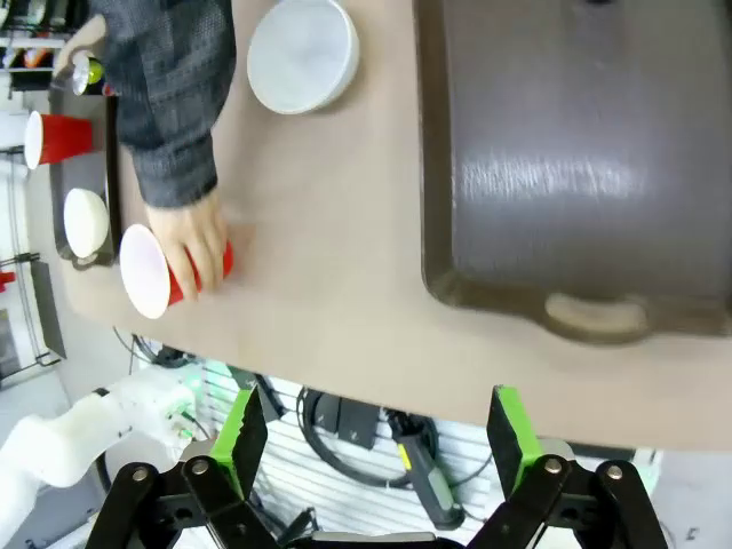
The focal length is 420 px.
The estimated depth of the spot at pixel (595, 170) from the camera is 27.8 cm.
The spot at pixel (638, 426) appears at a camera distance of 30.4 cm.
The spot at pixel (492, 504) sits 55.5 cm from the camera.
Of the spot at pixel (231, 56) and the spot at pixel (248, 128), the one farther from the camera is the spot at pixel (248, 128).
